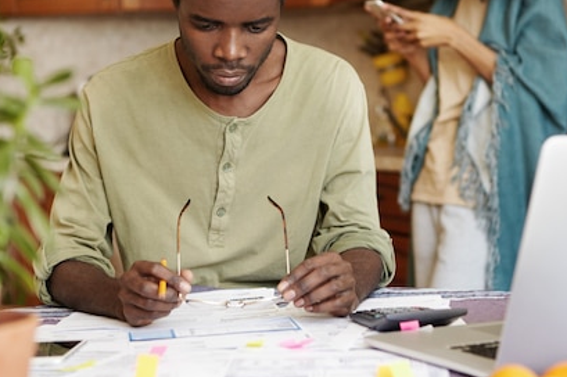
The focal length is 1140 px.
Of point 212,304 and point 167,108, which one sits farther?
point 167,108

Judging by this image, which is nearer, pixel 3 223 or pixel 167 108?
pixel 3 223

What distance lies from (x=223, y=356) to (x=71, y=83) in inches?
149

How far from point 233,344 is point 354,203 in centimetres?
60

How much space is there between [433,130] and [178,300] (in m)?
1.67

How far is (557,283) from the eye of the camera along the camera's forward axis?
101cm

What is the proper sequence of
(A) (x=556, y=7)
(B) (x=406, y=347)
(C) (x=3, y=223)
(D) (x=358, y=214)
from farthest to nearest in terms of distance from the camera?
(A) (x=556, y=7) → (D) (x=358, y=214) → (B) (x=406, y=347) → (C) (x=3, y=223)

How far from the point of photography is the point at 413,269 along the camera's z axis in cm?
322

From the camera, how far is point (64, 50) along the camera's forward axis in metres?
4.75

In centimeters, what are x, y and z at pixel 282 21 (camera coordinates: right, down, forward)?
(-1, -73, 495)

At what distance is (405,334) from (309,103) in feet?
2.18

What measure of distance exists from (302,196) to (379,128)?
2763 millimetres

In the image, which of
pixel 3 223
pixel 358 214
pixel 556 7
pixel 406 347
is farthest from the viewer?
pixel 556 7

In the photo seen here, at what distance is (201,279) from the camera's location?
183cm

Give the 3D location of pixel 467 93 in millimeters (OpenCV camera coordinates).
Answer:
(473, -243, 2892)

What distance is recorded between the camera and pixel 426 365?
119 centimetres

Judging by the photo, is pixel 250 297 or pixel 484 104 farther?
pixel 484 104

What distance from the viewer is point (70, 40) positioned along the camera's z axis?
4768 millimetres

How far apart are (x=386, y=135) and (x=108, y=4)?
1.19 m

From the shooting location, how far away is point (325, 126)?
1.89 m

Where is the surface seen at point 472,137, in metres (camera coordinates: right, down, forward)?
(0.47, -0.13, 2.84)

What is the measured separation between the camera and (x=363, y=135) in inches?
75.5

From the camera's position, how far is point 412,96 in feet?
14.5
